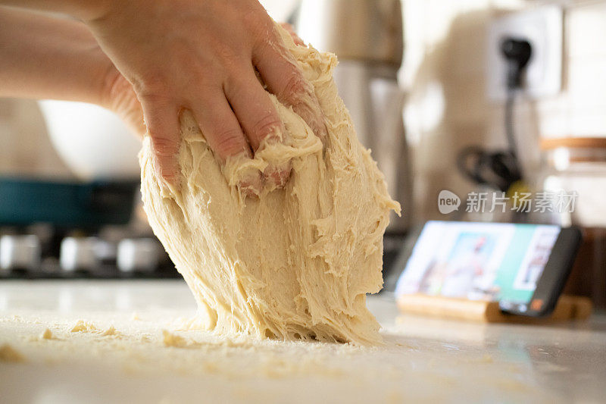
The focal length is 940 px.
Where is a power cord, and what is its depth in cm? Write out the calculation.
Position in the image: (501, 160)
Edge pixels: (488, 186), (522, 39)
Apparent size = √((522 - 488)² + (186 - 39)²) = 151 px
True size ≈ 16.0 cm
Distance from the camera = focal length · true size / apparent size = 940 · 16.0 / 151 = 99.6 cm
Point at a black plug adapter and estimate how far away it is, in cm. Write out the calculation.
Position in the image: (516, 59)
Edge pixels: (513, 89), (516, 38)
Apparent size = √((516 - 513)² + (89 - 38)²) = 51 px
True size ≈ 5.4 cm
Distance from the camera = focal length · true size / apparent size = 940 · 5.4 / 51 = 99.5 cm
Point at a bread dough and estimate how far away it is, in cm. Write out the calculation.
Position in the image: (282, 228)
Edge pixels: (280, 28), (287, 337)
Apparent size = √((287 - 280)² + (337 - 28)²) = 309 px
True size ≈ 22.0 cm
Distance from the camera = focal length · true size / apparent size = 940 · 22.0 / 309 = 66.9 cm
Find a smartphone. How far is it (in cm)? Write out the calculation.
Position in the image: (492, 263)
Edge pixels: (407, 263), (571, 264)
Apparent size = √((571 - 407)² + (264 - 263)²) = 164 px
True size ≈ 14.6 cm
Distance from the camera = focal length · true size / apparent size = 940 · 14.6 / 164 = 83.7 cm
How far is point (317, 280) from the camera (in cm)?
66.5
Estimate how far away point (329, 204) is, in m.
0.667
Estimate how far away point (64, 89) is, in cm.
81.4
